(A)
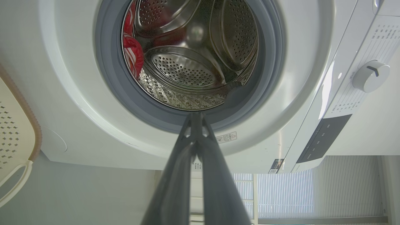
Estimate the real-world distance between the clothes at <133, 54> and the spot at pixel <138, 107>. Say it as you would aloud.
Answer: Twenty centimetres.
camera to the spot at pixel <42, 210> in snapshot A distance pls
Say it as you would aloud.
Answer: Forty-five centimetres.
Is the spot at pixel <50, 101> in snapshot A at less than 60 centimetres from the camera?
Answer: Yes.
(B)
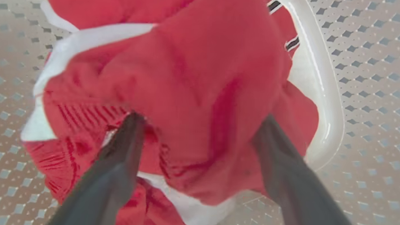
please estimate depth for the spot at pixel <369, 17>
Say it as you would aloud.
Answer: Twenty centimetres.
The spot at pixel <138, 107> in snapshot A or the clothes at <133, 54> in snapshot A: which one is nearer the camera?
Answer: The spot at pixel <138, 107> in snapshot A.
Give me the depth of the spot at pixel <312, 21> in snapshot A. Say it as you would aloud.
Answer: Twenty-three centimetres.
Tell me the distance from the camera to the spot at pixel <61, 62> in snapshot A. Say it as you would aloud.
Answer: Twenty-nine centimetres.
